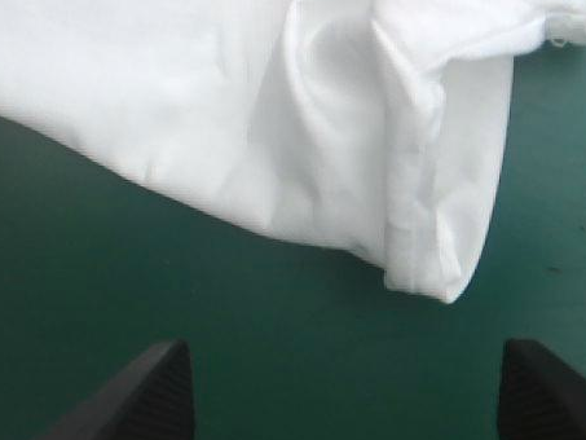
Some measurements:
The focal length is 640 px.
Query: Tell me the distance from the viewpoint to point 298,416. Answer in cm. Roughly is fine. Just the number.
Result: 23
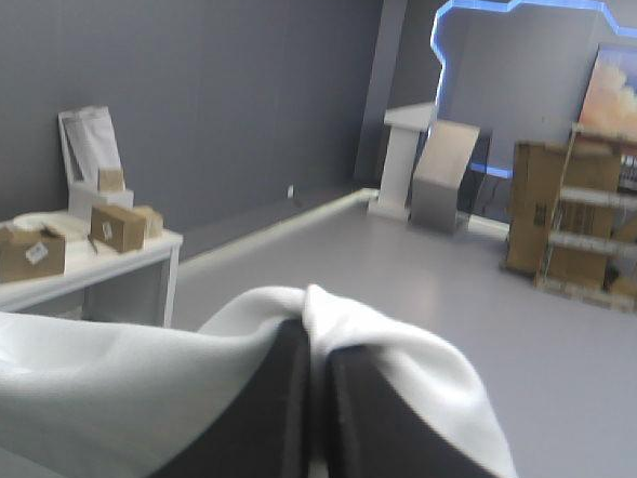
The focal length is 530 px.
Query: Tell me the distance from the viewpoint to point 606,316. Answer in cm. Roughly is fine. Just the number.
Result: 393
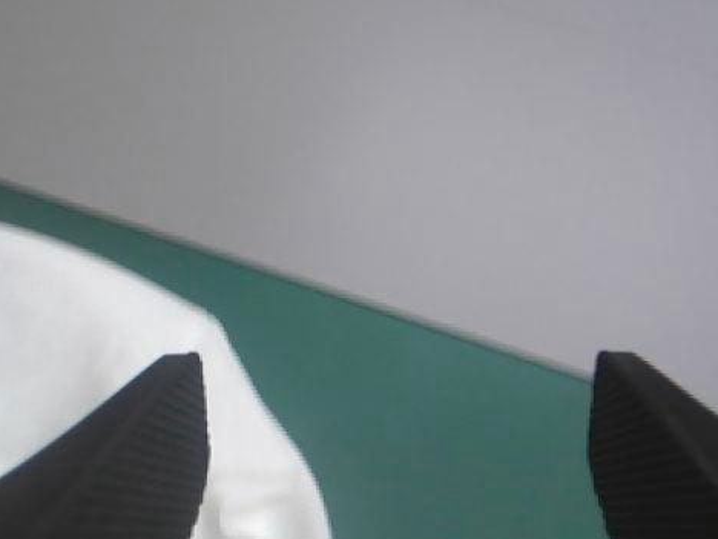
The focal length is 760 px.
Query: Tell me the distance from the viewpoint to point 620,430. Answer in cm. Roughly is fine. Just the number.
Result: 11
